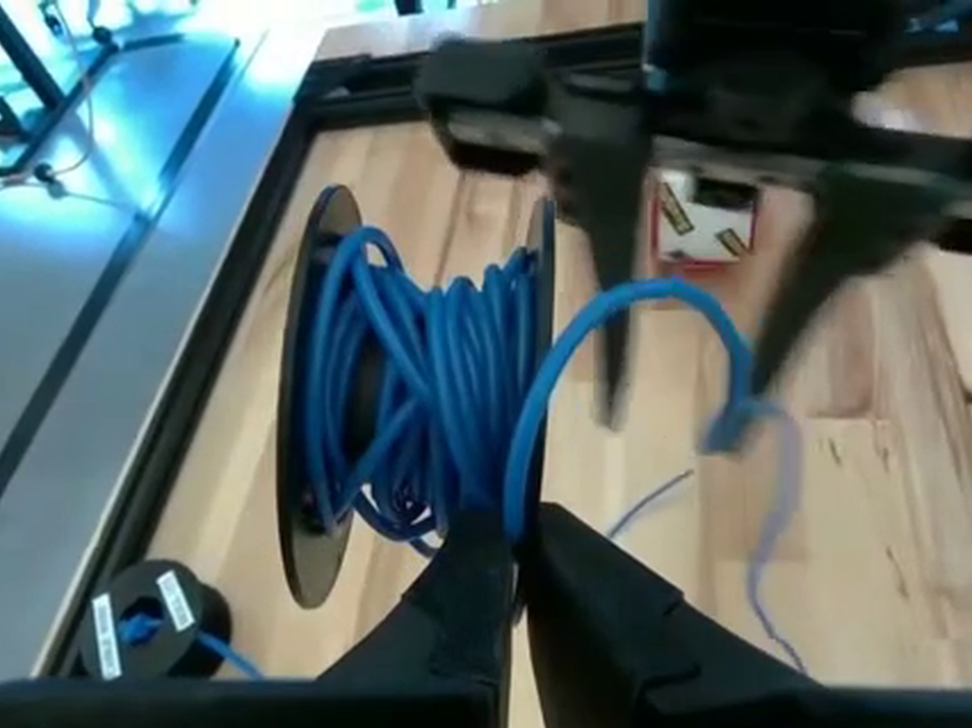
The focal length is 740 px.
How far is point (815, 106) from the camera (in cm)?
19.2
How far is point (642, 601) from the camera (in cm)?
7.2
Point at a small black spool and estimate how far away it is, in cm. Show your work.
Position in the image: (158, 589)
Opposite edges: (85, 619), (229, 619)
Apparent size = 229 − 85 = 144 px
True size ≈ 7.3 cm
Depth = focal length × true size ÷ apparent size = 740 × 7.3 ÷ 144 = 37.5 cm
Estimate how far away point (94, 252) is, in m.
2.147
